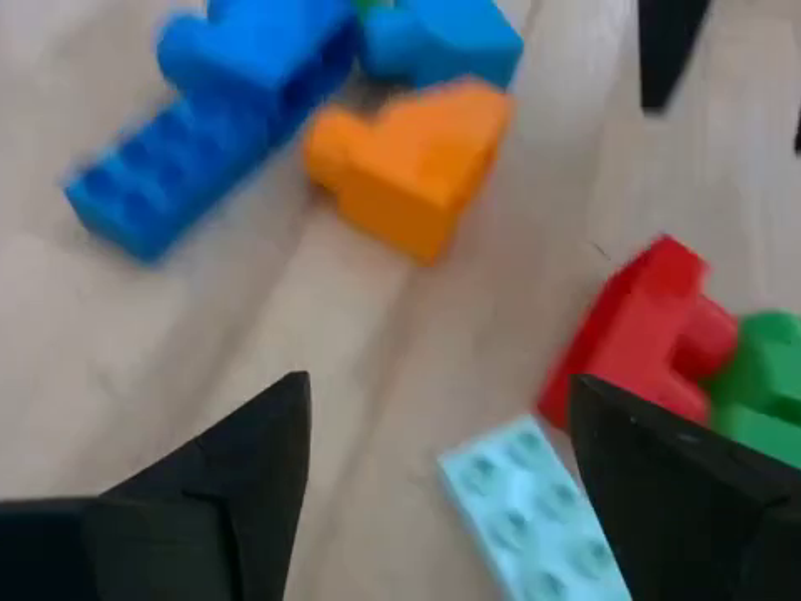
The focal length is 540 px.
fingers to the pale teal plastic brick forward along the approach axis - 2.2 cm.
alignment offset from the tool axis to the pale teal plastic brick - 2.5 cm right, 4.8 cm down.
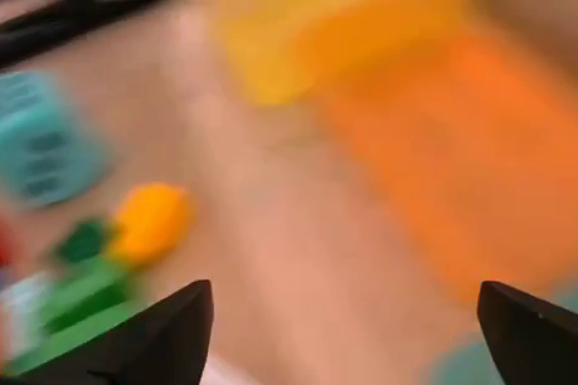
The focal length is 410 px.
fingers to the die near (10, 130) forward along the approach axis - 21.0 cm.
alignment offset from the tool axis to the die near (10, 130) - 23.4 cm left, 1.9 cm up.
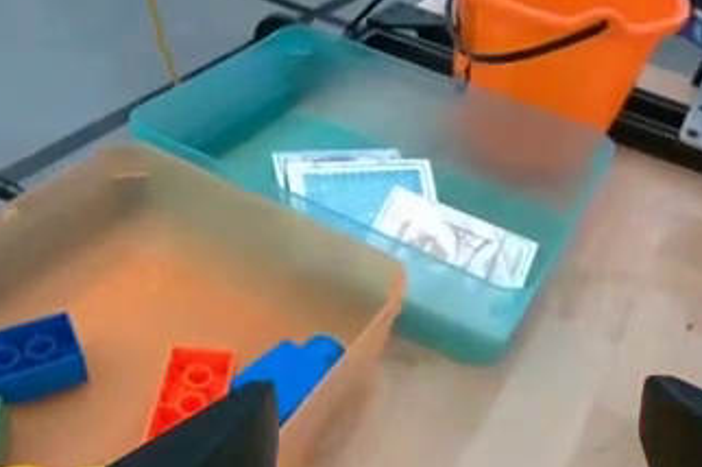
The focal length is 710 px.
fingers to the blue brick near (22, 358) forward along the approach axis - 19.8 cm.
